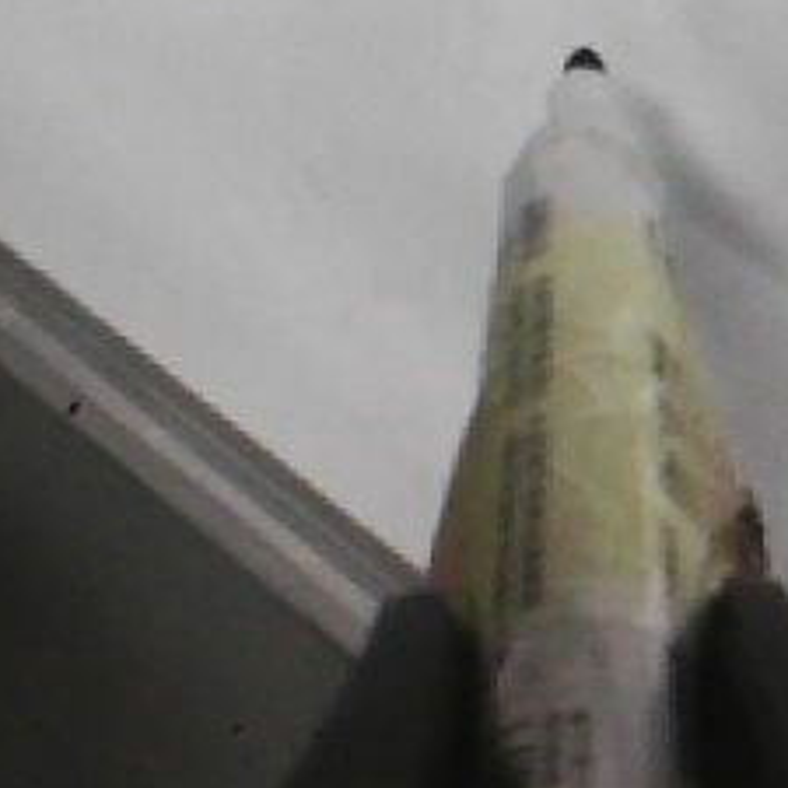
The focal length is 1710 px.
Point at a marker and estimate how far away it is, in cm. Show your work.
Pixel: (600, 513)
Opposite edges: (443, 591), (712, 591)
Apparent size = 712 - 443 = 269 px
Actual size ≈ 1.8 cm
Distance = focal length · actual size / apparent size = 1710 · 1.8 / 269 = 11.4 cm
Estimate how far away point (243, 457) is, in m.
0.262
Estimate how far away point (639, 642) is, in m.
0.107
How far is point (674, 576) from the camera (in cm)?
11.3
